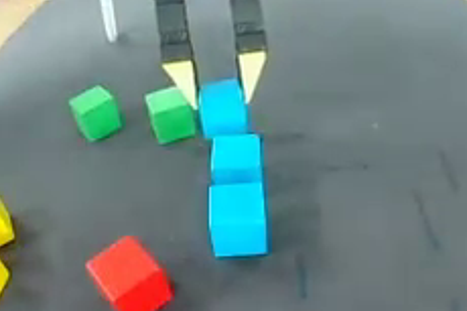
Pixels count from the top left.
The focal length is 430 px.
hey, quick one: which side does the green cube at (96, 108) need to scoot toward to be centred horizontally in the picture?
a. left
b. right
b. right
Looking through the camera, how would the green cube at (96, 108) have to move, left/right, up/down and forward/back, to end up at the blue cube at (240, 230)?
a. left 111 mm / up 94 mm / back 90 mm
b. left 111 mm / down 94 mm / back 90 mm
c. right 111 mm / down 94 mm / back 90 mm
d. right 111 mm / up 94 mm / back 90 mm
c. right 111 mm / down 94 mm / back 90 mm
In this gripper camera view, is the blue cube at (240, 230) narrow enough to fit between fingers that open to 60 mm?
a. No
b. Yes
b. Yes
